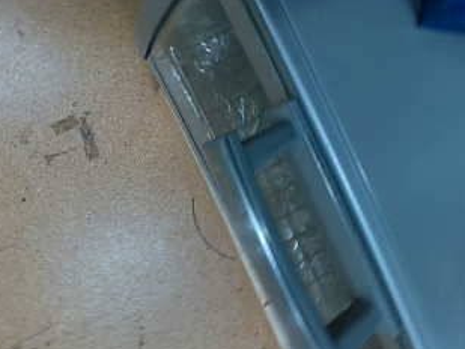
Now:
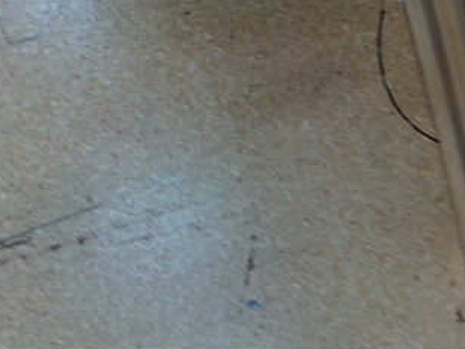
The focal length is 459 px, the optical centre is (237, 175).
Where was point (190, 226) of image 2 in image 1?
[105, 327]
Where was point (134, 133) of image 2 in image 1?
[69, 283]
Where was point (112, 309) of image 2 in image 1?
out of view
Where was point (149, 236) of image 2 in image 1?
[84, 336]
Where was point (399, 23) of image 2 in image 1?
[204, 204]
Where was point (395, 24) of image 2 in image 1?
[201, 205]
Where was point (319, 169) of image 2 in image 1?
[172, 285]
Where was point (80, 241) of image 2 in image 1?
[47, 344]
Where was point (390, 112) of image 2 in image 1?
[206, 248]
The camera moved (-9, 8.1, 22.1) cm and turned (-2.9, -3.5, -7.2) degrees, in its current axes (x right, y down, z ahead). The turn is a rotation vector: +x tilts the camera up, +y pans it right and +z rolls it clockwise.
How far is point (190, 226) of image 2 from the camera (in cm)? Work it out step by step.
Same point in image 1: (105, 327)
Lens distortion: small
Without the rotation = (105, 327) rotated by (2.9, 3.5, 7.2) degrees = (121, 284)
Disparity in x = 121 - 190 = -69 px
Pixels from centre = 121 - 237 = -116 px
Depth = (focal length * move right - pixels from centre * move ahead) / disparity = (459 * (-9) - (-116) * 22.1) / (-69) = (-4131 - (-2563.6)) / (-69) = -1567.4 / (-69) = 22.7 cm
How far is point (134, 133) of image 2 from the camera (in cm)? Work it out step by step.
Same point in image 1: (69, 283)
Lens distortion: small
Without the rotation = (69, 283) rotated by (2.9, 3.5, 7.2) degrees = (91, 237)
Disparity in y = 237 - 133 = 104 px
Pixels from centre = 237 - 175 = 62 px
Depth = (focal length * move down - pixels from centre * move ahead) / disparity = (459 * 8.1 - 62 * 22.1) / 104 = (3717.9 - 1370.2) / 104 = 2347.7 / 104 = 22.6 cm
